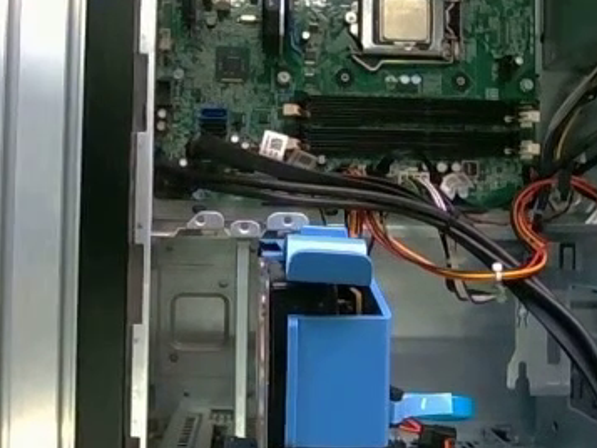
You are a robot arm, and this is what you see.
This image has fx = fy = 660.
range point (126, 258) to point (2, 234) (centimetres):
20.6
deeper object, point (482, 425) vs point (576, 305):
point (482, 425)
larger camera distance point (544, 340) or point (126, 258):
point (544, 340)
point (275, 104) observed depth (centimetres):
41.4
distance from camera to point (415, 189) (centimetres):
38.8
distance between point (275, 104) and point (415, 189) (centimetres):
10.3
